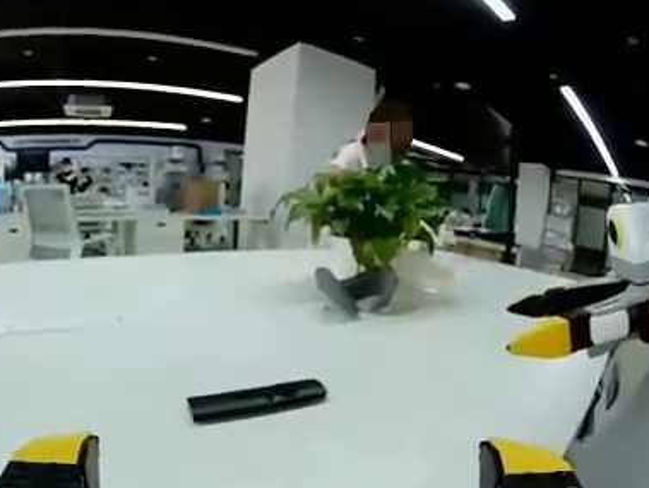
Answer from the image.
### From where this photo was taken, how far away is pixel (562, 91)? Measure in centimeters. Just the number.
297.8

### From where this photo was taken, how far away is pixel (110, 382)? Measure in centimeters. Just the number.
33.9

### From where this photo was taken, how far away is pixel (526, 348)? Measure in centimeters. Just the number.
22.8

